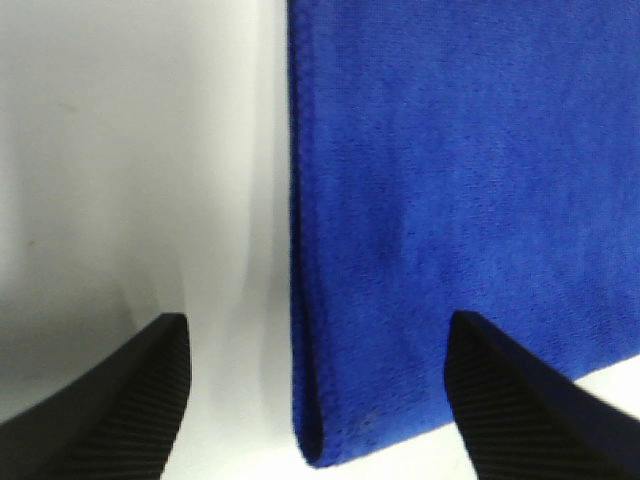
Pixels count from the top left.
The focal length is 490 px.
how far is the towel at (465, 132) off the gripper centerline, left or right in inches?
2.0in to the right
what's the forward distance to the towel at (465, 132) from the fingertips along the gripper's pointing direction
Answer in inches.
2.4in
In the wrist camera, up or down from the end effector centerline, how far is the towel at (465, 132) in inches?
1.6in up
